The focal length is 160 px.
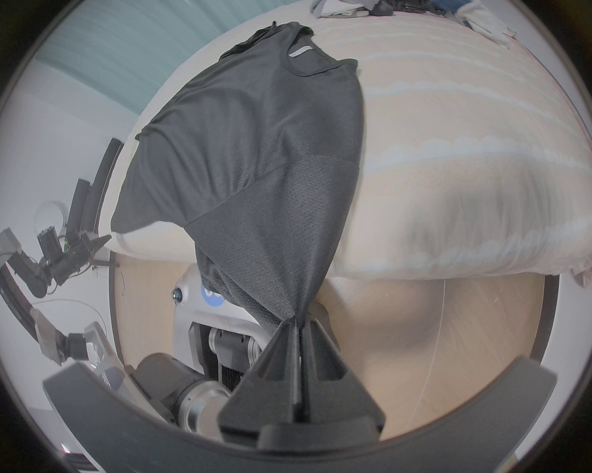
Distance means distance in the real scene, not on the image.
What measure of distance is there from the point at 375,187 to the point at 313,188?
0.041m

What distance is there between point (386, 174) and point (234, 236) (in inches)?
4.98

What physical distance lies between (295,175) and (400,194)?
0.236 ft

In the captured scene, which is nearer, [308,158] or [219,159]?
[308,158]

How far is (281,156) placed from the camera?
4.64 inches

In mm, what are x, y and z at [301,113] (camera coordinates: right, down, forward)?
(5, -102, 113)

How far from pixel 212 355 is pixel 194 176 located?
0.516 metres

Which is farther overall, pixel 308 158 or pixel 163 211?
pixel 163 211

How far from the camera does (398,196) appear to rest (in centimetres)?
8.9

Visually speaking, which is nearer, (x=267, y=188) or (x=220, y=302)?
(x=267, y=188)

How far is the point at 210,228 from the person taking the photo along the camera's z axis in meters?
0.144

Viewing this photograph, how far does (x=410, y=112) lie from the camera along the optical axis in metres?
0.090

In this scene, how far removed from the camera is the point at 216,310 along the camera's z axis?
329 mm

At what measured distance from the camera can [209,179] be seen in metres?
0.146

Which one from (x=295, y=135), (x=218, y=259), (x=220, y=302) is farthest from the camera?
(x=220, y=302)

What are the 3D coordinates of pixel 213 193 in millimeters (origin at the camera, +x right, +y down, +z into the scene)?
(-81, -43, 146)

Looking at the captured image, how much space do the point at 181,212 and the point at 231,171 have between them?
0.265 ft

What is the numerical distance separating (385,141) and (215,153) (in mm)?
156

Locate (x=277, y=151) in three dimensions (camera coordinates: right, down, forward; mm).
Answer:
(-14, -68, 119)

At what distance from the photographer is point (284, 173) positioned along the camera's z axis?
116 millimetres

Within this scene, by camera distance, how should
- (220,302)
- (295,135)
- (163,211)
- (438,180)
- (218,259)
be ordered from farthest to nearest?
(220,302) → (163,211) → (218,259) → (295,135) → (438,180)

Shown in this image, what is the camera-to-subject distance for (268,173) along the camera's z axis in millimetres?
125

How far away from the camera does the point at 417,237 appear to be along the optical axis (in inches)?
3.44
